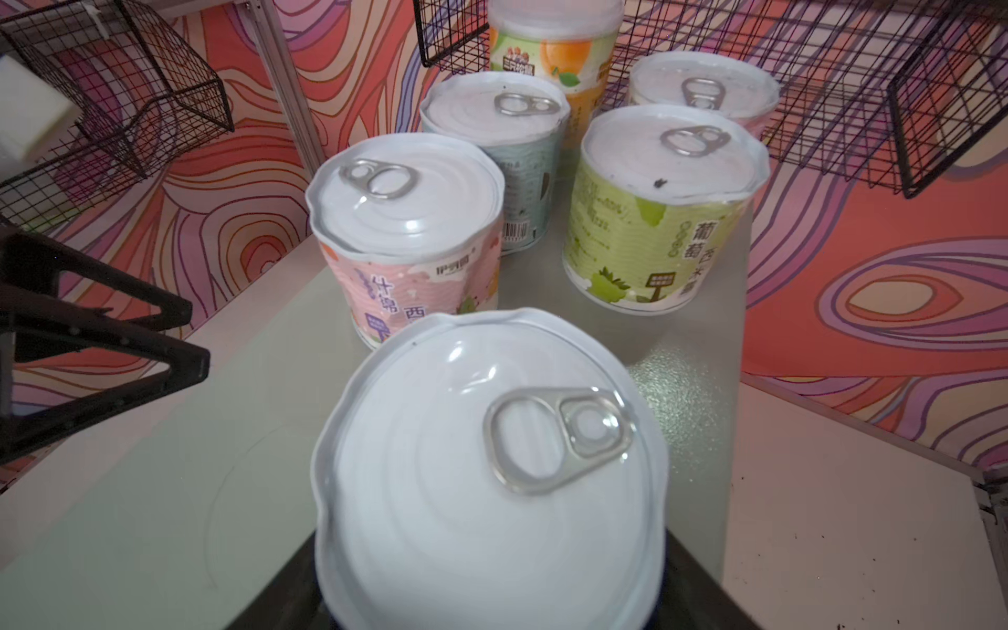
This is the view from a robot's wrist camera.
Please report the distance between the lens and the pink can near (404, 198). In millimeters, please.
135 millimeters
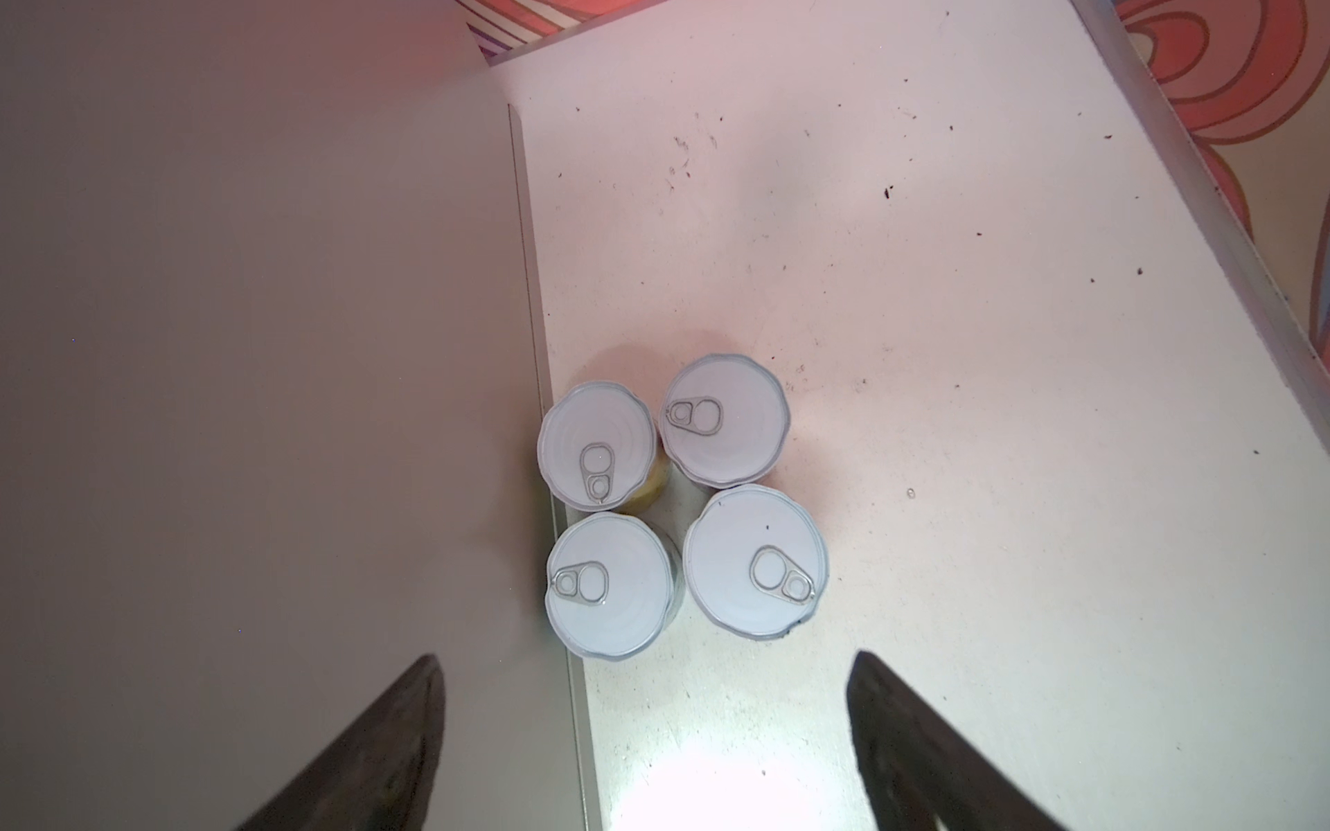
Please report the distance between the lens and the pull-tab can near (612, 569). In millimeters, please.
262 millimeters
